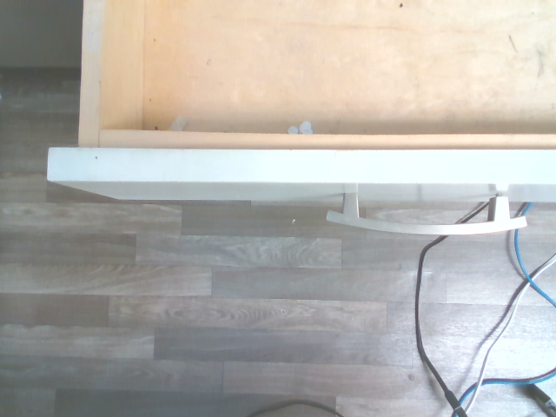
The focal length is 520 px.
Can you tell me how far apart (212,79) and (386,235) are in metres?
0.77

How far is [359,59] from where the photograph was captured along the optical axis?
0.43 m

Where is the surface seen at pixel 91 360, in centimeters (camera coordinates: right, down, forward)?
(-40.2, 32.4, 114.6)

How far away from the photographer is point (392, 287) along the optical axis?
3.685ft

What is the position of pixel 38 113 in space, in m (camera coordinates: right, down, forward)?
(-0.526, -0.213, 1.168)

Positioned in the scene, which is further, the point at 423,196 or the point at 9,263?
the point at 9,263

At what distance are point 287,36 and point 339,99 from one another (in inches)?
2.65

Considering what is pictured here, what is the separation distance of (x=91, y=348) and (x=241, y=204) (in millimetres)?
450

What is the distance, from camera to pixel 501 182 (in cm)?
32.6

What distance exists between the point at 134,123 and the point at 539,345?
101.9 centimetres

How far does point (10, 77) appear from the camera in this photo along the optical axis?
3.849 ft

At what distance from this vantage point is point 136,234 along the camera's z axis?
1.15 m

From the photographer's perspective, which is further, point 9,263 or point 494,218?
point 9,263

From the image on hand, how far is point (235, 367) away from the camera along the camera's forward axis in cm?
113.1

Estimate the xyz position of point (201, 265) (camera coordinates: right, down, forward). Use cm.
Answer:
(-16.7, 12.0, 114.1)

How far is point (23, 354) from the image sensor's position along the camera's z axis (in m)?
1.15

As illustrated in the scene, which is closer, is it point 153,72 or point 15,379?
point 153,72

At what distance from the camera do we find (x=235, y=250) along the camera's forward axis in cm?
113.9

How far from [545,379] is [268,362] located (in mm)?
578

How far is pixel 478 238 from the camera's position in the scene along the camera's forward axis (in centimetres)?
112.0

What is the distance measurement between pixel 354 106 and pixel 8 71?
102.0 cm
